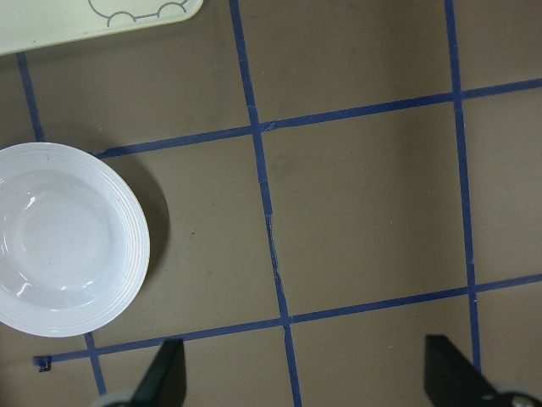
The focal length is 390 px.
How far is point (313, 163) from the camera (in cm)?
47.0
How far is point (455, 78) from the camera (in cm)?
45.9
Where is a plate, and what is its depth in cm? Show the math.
Pixel: (74, 232)
Opposite edges: (74, 148), (74, 334)
Size in pixels = 334 - 148 = 186 px
Real size ~ 21.6 cm
Depth = focal length * real size / size in pixels = 390 * 21.6 / 186 = 45.3 cm
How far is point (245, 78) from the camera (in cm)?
45.2
